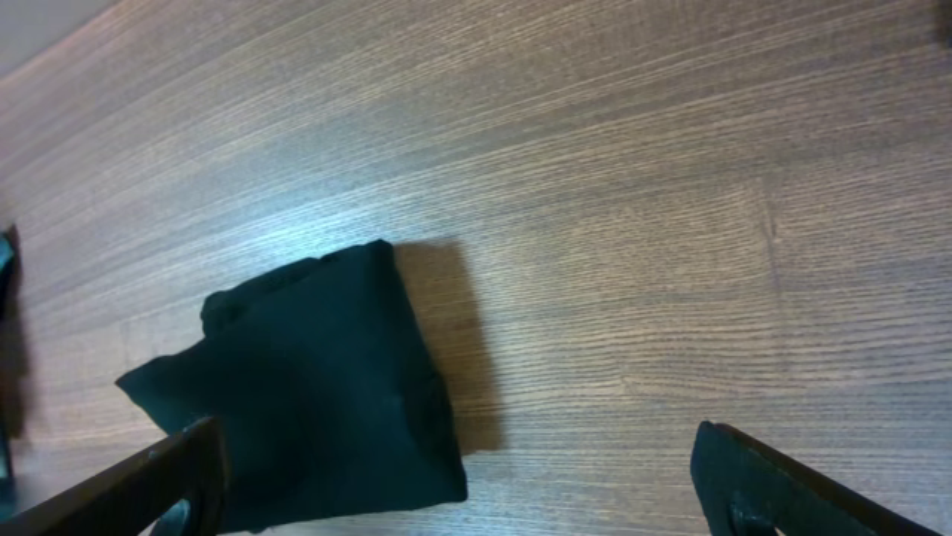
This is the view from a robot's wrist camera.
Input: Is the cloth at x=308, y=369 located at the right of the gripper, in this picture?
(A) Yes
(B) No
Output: (B) No
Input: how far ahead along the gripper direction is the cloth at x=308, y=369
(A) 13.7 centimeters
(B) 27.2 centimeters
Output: (A) 13.7 centimeters
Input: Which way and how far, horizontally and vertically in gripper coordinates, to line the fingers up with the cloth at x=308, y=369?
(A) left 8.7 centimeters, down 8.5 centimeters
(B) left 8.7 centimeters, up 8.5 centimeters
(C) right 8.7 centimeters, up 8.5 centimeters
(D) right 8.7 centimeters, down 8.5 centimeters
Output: (A) left 8.7 centimeters, down 8.5 centimeters
